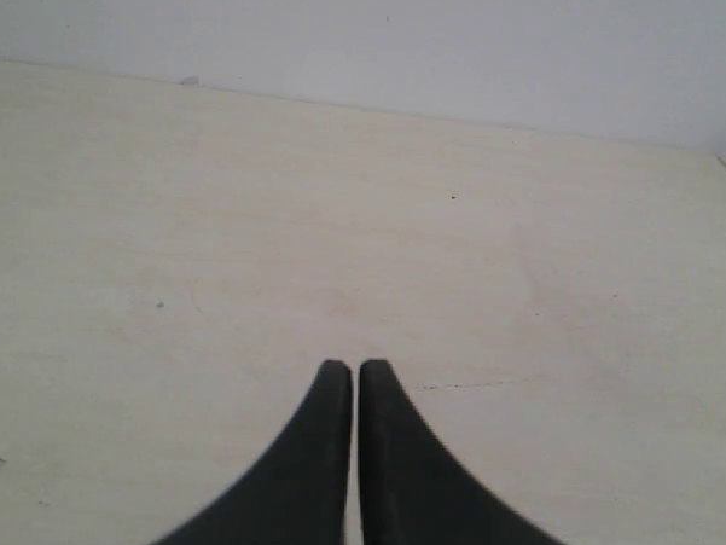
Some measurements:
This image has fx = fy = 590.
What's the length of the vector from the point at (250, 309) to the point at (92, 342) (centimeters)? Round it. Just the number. 9
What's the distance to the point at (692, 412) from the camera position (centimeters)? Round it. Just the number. 37
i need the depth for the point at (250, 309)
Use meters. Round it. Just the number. 0.39
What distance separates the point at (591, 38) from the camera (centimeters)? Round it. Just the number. 61
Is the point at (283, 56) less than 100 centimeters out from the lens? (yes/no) yes
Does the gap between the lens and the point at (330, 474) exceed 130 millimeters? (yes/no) no
